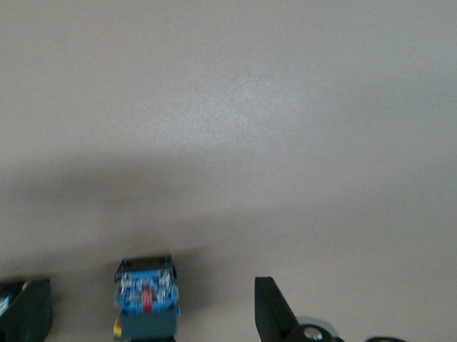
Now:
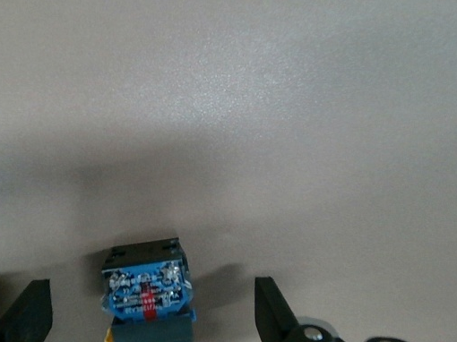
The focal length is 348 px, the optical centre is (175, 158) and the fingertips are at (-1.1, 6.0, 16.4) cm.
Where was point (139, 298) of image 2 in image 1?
[140, 296]
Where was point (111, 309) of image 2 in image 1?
[120, 303]
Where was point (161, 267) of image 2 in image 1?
[158, 274]
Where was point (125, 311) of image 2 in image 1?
[130, 305]
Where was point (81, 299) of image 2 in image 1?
[100, 294]
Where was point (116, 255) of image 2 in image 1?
[124, 265]
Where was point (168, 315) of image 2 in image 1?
[161, 310]
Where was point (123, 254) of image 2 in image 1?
[130, 265]
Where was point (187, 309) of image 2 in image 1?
[174, 306]
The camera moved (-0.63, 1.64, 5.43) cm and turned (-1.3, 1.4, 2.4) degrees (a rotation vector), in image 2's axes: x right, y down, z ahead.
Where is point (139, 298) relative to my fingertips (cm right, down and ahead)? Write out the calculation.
Same point in image 1: (140, 296)
Lens distortion: small
With the camera's turn undone = (140, 296) rotated by (1.3, -1.4, -2.4) degrees = (137, 289)
Shift in y = 289 - 298 = -9 px, too small to triangulate
Depth ~ 14.5 cm
Right of the camera = (x - centre x) * depth / focal length = (139 - 175) * 14.5 / 348 = -1.5 cm
Down from the camera = (y - centre y) * depth / focal length = (298 - 158) * 14.5 / 348 = 5.8 cm
From the fingertips = (right, down, depth) - fingertips = (-1.5, 5.8, 14.5) - (-1.1, 6.0, 16.4) = (-0.4, -0.2, -1.9) cm
Is that point where the fingertips would close? yes
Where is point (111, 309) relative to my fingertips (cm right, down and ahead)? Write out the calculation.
Same point in image 1: (120, 303)
Lens distortion: small
With the camera's turn undone = (120, 303) rotated by (1.3, -1.4, -2.4) degrees = (118, 297)
Shift in y = 297 - 309 = -12 px
Pixels from centre = 297 - 158 = 139 px
Depth = (focal length * move down - pixels from centre * move ahead) / shift = (348 * 1.64 - 139 * 5.43) / (-12) = (570.72 - 754.77) / (-12) = -184.05 / (-12) = 15.3 cm
Right of the camera = (x - centre x) * depth / focal length = (111 - 175) * 15.3 / 348 = -2.8 cm
Down from the camera = (y - centre y) * depth / focal length = (309 - 158) * 15.3 / 348 = 6.6 cm
From the fingertips = (right, down, depth) - fingertips = (-2.8, 6.6, 15.3) - (-1.1, 6.0, 16.4) = (-1.7, 0.6, -1.1) cm
Is that point where the fingertips would close? yes
